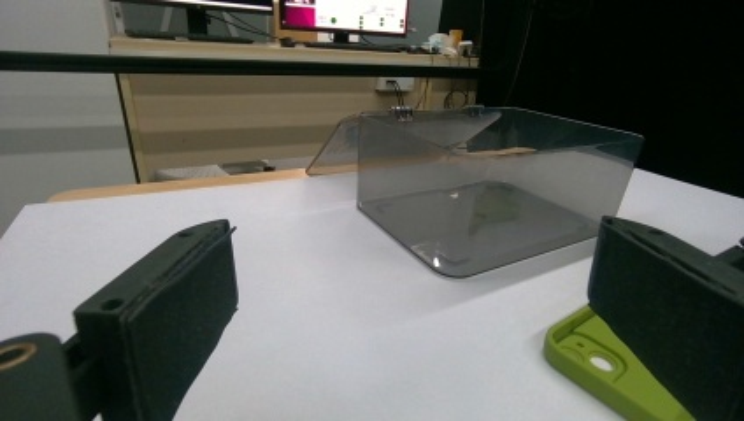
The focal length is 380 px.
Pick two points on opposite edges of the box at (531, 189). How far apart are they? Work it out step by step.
Actual size ≈ 25.6 cm
Edges: (358, 195), (625, 187)
Size in the image = √((625 - 358)² + (195 - 187)²) = 267 px
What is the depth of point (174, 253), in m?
0.074
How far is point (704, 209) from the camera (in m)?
0.462
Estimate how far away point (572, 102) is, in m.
1.512
